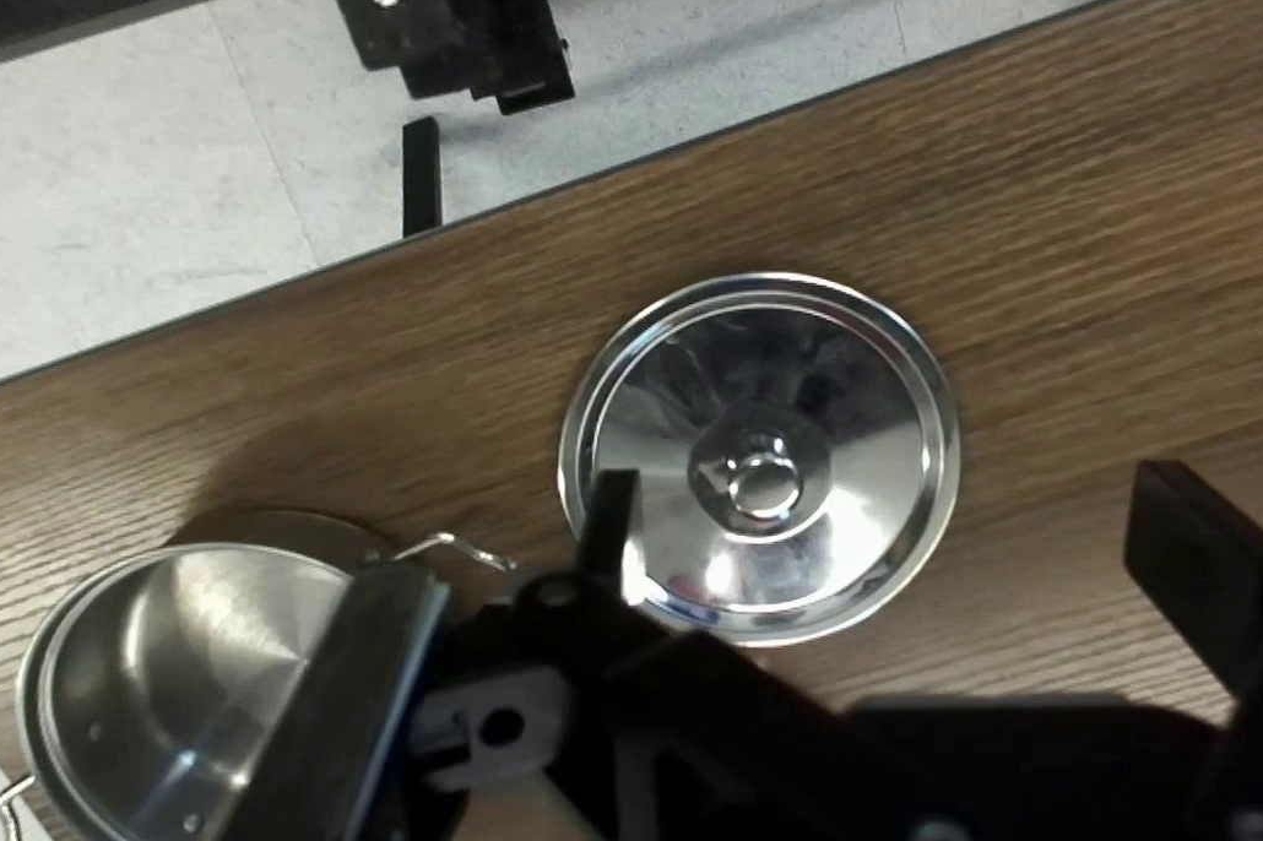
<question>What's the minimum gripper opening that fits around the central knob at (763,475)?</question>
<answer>The width of the central knob at (763,475) is 1.8 centimetres.</answer>
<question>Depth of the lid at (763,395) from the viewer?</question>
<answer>The lid at (763,395) lies at roughly 21.6 centimetres from the camera.</answer>
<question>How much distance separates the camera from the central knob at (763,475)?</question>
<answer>The central knob at (763,475) has a depth from the camera of 22.2 centimetres.</answer>
